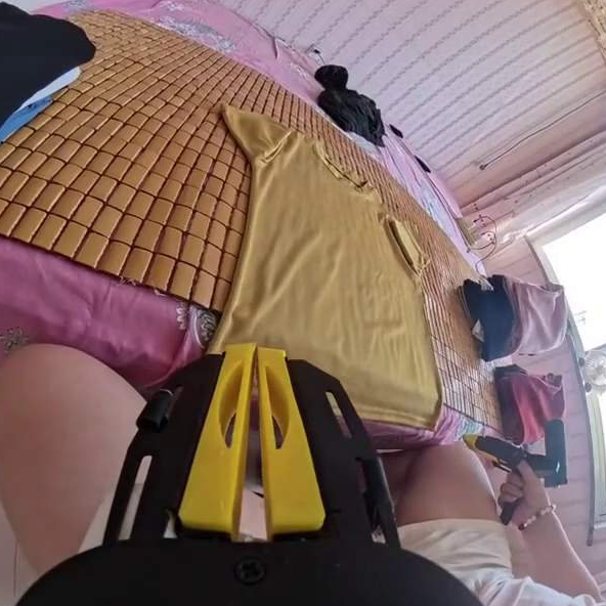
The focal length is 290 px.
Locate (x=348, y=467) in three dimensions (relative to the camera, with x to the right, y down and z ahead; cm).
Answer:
(1.3, 4.3, 6.9)

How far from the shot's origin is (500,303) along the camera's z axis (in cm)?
85.1

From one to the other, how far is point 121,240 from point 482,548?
566 mm

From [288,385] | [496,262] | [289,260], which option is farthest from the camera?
[496,262]

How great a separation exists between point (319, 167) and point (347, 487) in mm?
645

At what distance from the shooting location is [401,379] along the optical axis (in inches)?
18.61

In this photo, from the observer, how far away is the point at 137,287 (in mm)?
246

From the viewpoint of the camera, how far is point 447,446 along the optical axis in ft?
1.74

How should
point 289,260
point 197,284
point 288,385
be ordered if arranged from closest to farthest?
1. point 288,385
2. point 197,284
3. point 289,260

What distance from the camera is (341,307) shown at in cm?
43.3

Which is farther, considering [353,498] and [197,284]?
[197,284]

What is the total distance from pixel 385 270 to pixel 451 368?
0.996 ft

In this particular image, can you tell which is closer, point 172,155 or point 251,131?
point 172,155

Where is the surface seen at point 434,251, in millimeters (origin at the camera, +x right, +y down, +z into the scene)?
(459, -187, 963)

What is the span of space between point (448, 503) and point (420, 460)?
0.18 meters

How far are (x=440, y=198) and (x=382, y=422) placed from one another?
1.58 m

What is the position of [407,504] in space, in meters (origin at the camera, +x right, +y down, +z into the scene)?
(0.196, 0.338, 0.410)

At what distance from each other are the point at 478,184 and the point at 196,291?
2.66 meters

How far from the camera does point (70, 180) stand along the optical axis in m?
0.24

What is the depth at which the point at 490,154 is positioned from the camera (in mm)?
1909

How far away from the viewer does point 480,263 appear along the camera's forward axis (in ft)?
5.26

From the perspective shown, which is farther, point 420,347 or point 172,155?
point 420,347

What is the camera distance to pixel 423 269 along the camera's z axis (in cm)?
78.7
